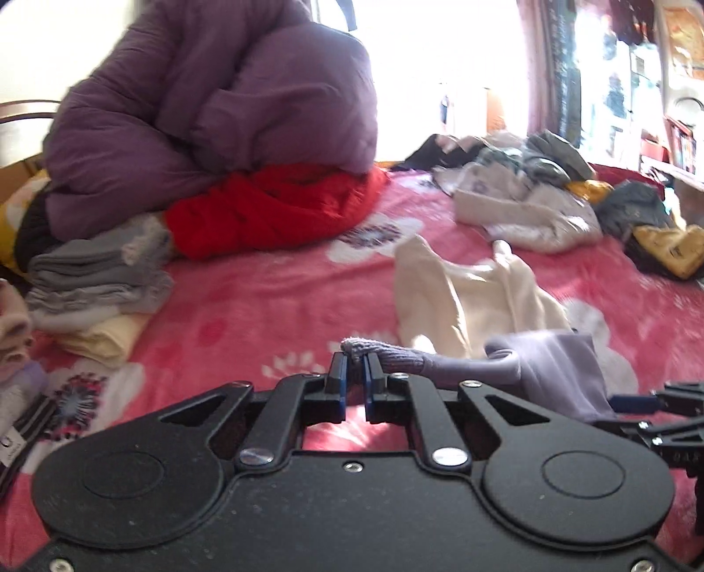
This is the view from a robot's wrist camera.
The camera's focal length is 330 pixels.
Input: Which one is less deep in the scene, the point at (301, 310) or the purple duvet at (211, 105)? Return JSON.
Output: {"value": "point at (301, 310)"}
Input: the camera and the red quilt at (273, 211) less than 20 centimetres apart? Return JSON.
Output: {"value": false}
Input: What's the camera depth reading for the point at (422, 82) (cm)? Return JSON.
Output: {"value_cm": 296.3}
